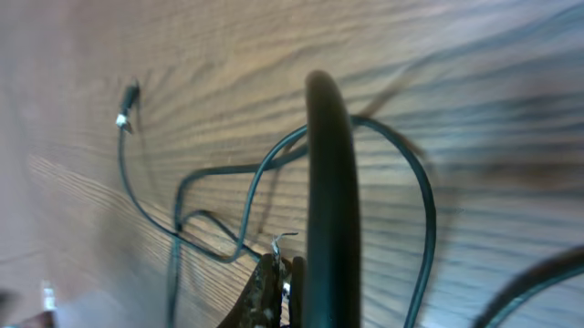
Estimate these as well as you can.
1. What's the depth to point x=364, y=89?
131 mm
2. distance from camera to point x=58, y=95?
408 mm
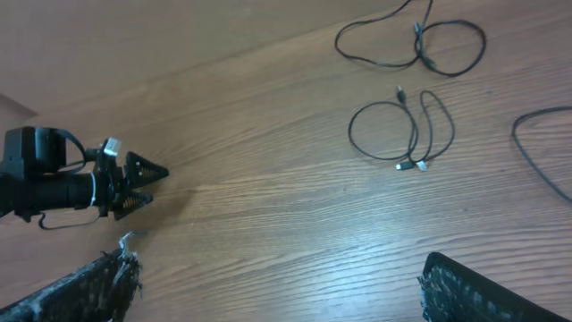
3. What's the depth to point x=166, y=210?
639 mm
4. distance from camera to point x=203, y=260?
561 mm
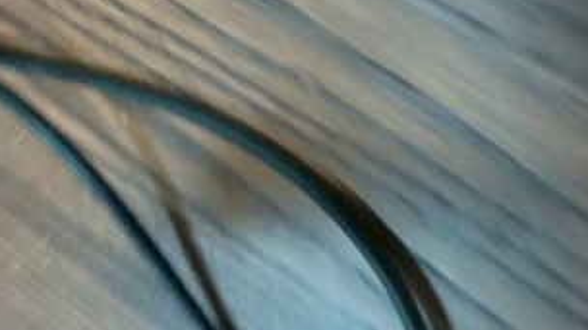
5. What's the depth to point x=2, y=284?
149 mm
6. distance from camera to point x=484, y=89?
86 mm
